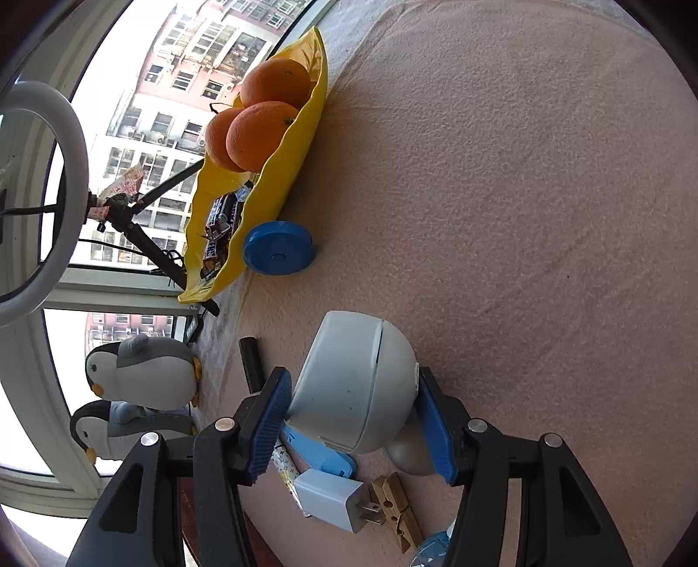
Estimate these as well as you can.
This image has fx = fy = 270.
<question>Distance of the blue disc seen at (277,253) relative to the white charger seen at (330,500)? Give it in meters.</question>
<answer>0.163</answer>
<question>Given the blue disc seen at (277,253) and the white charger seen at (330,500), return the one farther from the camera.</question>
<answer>blue disc</answer>
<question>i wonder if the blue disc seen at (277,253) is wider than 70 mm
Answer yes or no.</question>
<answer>no</answer>
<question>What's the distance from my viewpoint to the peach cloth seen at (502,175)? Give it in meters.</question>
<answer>0.103</answer>
